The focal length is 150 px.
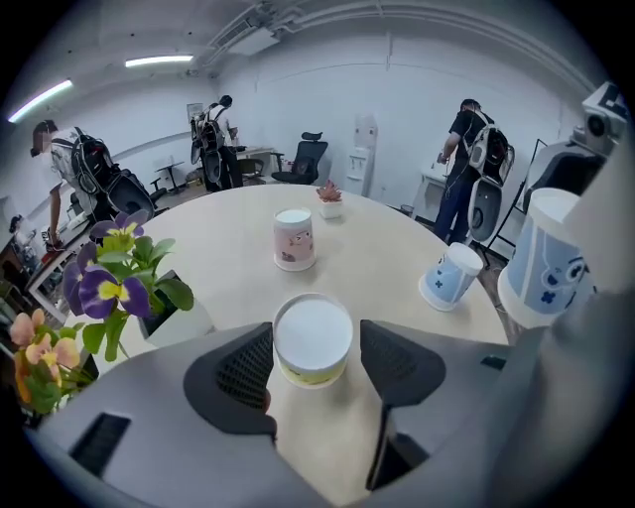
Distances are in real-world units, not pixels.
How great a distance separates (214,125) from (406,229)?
2519mm

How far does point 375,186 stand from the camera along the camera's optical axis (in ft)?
6.814

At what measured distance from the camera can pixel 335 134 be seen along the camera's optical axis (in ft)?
6.388

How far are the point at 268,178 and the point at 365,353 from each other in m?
2.700

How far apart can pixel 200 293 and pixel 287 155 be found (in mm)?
3071

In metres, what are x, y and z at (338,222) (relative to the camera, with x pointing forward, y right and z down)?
(0.356, 0.057, -0.068)

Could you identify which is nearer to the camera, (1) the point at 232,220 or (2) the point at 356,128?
(1) the point at 232,220

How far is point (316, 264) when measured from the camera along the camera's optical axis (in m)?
0.250

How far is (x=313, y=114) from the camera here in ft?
6.318

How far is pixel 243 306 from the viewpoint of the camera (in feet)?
0.611

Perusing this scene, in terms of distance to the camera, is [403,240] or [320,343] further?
[403,240]

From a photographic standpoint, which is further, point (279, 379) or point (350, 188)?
point (350, 188)

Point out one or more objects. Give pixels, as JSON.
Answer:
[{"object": "yellow band", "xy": [316, 377]}]

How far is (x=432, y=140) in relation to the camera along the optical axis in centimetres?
134.3

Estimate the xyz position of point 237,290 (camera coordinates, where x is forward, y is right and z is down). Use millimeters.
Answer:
(205, -116, 60)

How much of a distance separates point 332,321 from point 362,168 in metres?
2.215

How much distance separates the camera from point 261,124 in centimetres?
246.1

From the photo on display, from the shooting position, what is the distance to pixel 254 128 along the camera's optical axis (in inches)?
102.04
